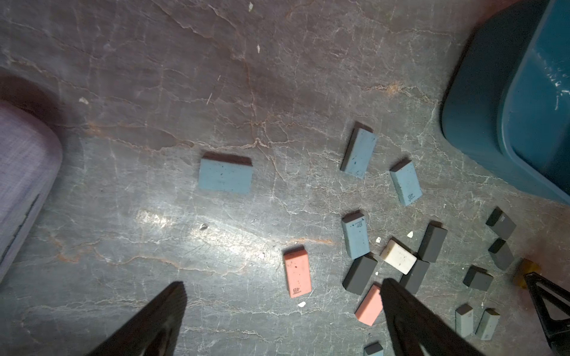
Please tell me whether the pink eraser at <298, 273> or the blue eraser at <225, 175> is farther from the camera.
It would be the pink eraser.
How wide is the blue eraser at <225, 175>, for grasping purposes? Round it.
Something like 3 centimetres.
Checking: how far is the blue eraser at <225, 175> from the pink eraser at <298, 273>? Round it.
Around 12 centimetres.
Measured side to side, is the pink eraser at <298, 273> larger than 5.5 centimetres? Write 1 for yes and 0 for no.
0
Tell me the actual length of the blue eraser at <225, 175>. Round it.
close to 4 centimetres
